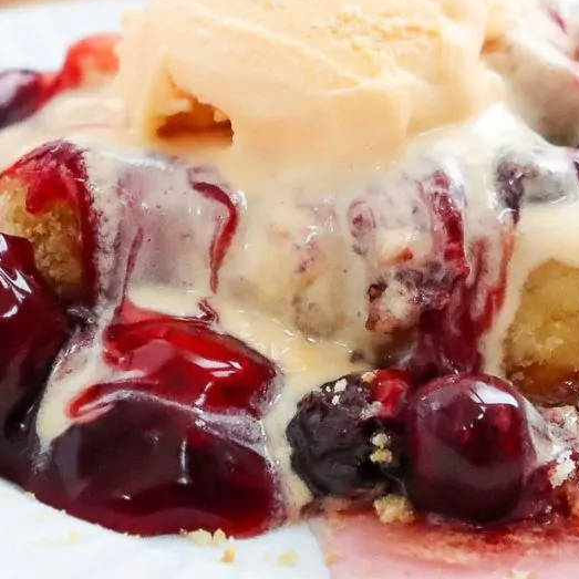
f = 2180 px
- max dimension of the dark red cherry at (159, 466) (cm): 2.5
- sensor-to-dark red cherry at (159, 466) distance (cm): 23.1
- the scoop of vanilla ice cream at (313, 30) / the dark red cherry at (159, 466) distance (cm): 5.6
- the scoop of vanilla ice cream at (313, 30) camera depth (cm): 25.7
